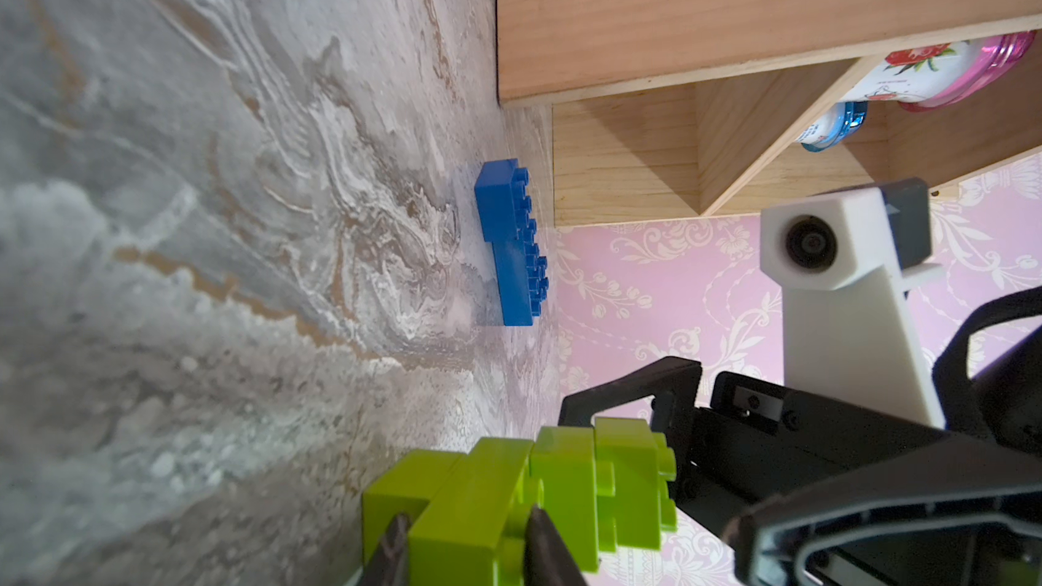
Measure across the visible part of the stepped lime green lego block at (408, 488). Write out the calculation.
Physical span ≈ 3.2 cm
Opposite edges: (362, 529), (451, 452)
Apparent span = √((451 - 362)² + (529 - 452)²) = 118 px
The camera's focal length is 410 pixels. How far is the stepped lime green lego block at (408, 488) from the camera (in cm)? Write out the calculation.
Distance = focal length · physical span / apparent span = 410 · 3.2 / 118 = 11.1 cm
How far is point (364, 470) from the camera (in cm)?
10.9
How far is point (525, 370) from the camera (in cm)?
36.0
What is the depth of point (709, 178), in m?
0.528
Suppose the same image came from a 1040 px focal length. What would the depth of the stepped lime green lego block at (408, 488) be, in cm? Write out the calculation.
Distance = focal length · physical span / apparent span = 1040 · 3.2 / 118 = 28.2 cm
